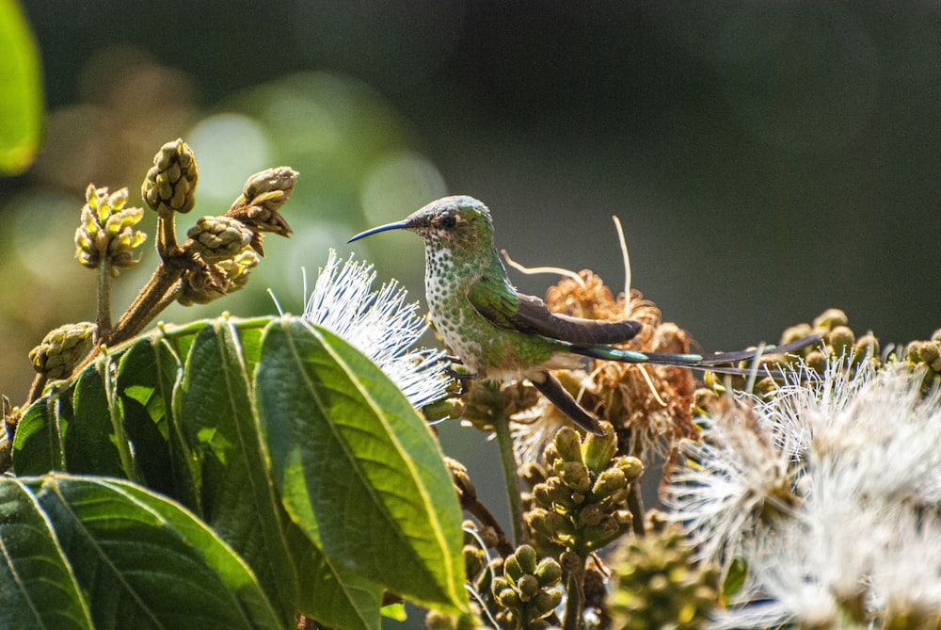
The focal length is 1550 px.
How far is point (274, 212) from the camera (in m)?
0.391
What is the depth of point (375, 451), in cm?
31.5
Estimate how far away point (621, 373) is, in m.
0.451
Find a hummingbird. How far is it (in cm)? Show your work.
Position in the image: (518, 315)
Edge pixels: (359, 233), (747, 372)
Span in pixels = √((747 - 359)² + (372 - 233)²) = 412 px
Real span ≈ 11.8 cm
Depth = focal length × real span / span in pixels = 1550 × 11.8 / 412 = 44.4 cm
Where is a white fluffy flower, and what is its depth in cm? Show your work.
Position in the image: (377, 327)
Edge pixels: (321, 268), (443, 395)
Span in pixels = √((443 - 321)² + (395 - 268)²) = 176 px
Real span ≈ 4.6 cm
Depth = focal length × real span / span in pixels = 1550 × 4.6 / 176 = 40.5 cm
